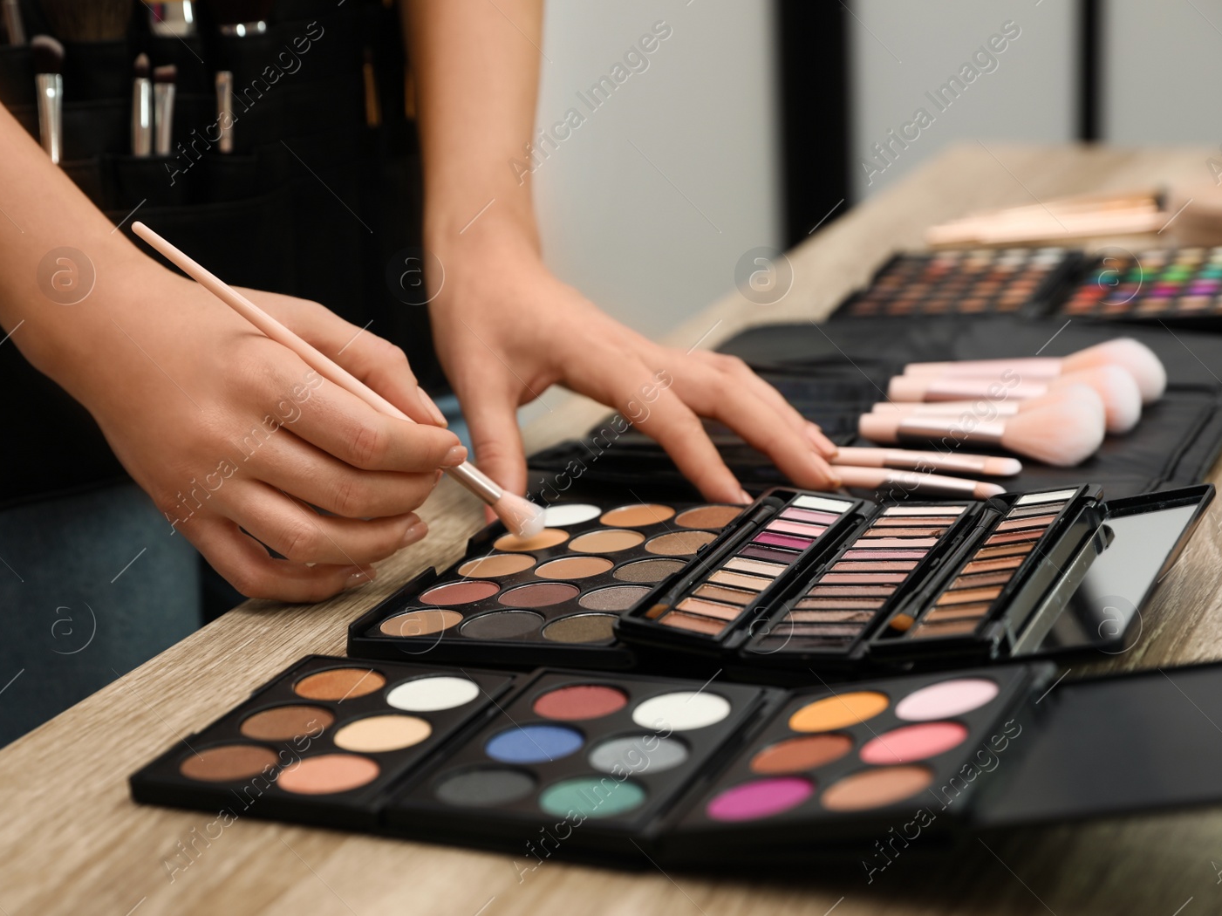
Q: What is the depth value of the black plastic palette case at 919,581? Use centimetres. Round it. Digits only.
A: 73
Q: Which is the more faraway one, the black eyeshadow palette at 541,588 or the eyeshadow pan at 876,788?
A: black eyeshadow palette
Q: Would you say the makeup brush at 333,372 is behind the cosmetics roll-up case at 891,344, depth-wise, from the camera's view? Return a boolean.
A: false
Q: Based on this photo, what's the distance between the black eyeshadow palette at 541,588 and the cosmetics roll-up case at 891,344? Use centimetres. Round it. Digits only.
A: 33
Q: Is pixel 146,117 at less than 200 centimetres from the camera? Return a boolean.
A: true
